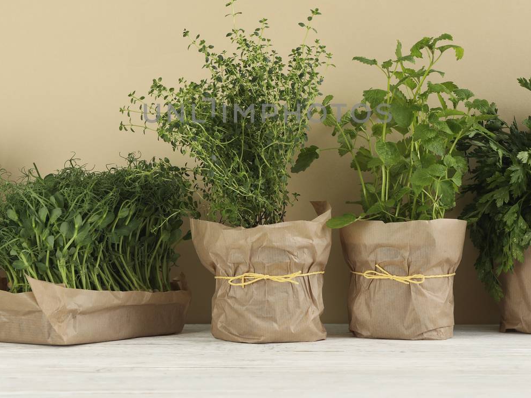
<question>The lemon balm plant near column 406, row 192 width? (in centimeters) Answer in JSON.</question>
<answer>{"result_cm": 17.1}</answer>
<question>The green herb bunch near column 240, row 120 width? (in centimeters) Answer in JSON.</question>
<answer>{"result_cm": 21.3}</answer>
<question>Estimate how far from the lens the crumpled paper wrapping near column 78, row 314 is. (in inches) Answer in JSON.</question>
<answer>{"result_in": 32.7}</answer>
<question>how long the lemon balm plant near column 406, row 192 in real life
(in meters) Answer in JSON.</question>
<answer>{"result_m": 0.311}</answer>
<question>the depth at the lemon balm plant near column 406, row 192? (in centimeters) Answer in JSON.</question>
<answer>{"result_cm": 85.6}</answer>
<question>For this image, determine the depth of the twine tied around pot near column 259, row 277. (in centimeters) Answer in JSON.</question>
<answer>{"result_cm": 83.0}</answer>
